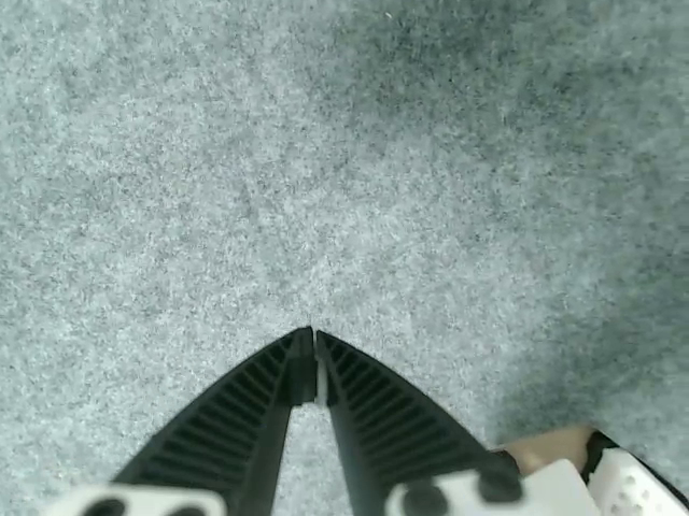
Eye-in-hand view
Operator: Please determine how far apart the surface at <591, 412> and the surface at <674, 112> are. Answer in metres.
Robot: approx. 0.136 metres
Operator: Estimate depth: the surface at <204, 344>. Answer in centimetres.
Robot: approx. 23.3 centimetres
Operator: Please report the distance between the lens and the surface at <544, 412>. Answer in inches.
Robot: approx. 9.1 inches
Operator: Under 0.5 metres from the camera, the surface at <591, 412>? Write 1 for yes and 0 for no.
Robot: 1
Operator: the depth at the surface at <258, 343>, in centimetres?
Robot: approx. 23.1 centimetres
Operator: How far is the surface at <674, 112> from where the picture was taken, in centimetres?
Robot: approx. 18.9 centimetres
